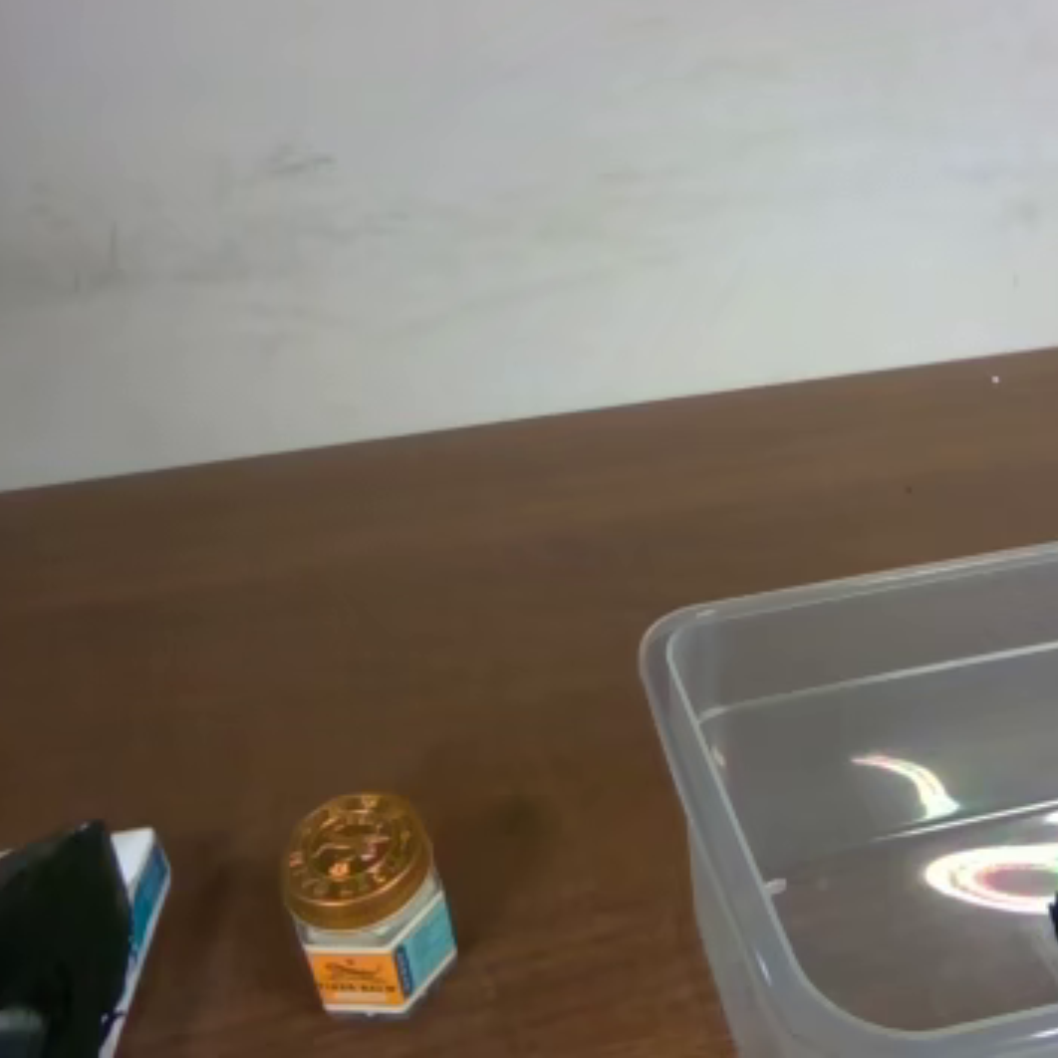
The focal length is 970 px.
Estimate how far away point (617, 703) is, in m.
0.38
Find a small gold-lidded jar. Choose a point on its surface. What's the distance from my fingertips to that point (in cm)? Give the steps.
Where the fingertips would meet: pixel (594, 866), depth ≈ 9.5 cm
Small gold-lidded jar: pixel (366, 898), depth ≈ 24.6 cm
Forward = object depth - fingertip depth = 24.6 - 9.5 = 15.1 cm
Right of the fingertips ≈ -6.0 cm
Down from the fingertips ≈ 6.2 cm
Distance = √(forward² + right² + down²) = √(15.1² + (-6.0)² + 6.2²) = 17.4 cm
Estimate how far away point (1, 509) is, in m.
0.56
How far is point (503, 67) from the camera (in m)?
0.53
